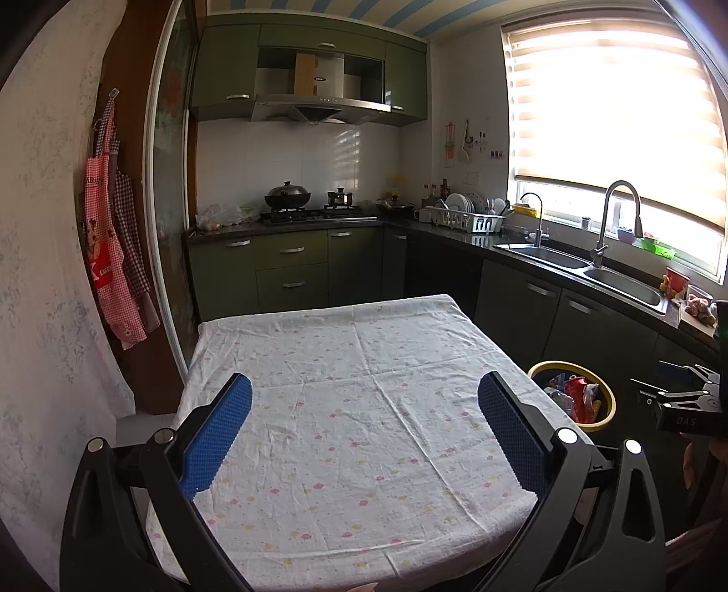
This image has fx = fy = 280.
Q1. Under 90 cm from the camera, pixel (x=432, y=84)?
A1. No

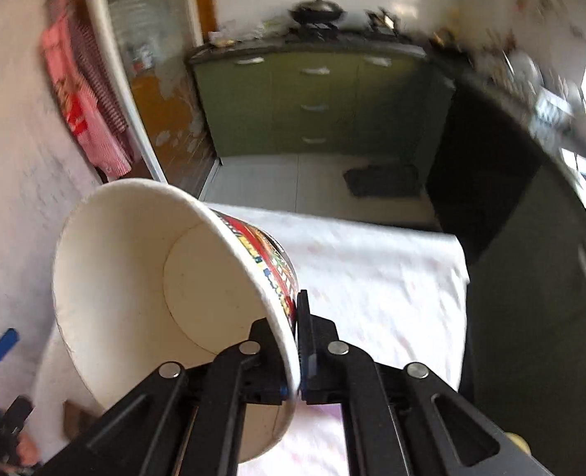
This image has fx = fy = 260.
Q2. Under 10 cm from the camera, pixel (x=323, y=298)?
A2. No

